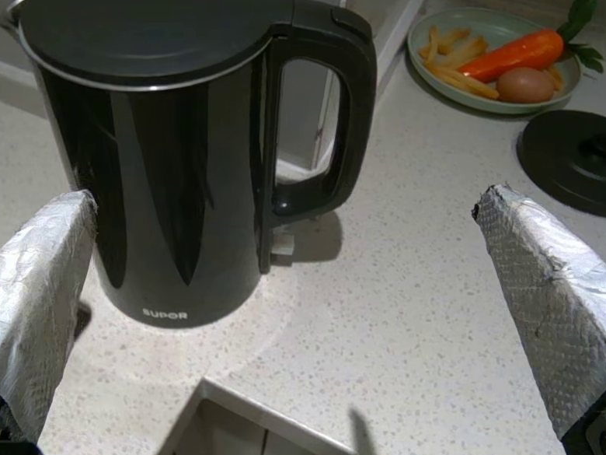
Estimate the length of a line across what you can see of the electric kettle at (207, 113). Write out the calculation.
Physical size ~ 18.5 cm
Endpoints: (65, 170), (372, 48)
Size in the image = sqrt((372 - 65)**2 + (170 - 48)**2) = 330 px
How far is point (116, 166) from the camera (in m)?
0.269
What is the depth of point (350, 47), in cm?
25.4
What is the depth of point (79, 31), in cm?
23.7
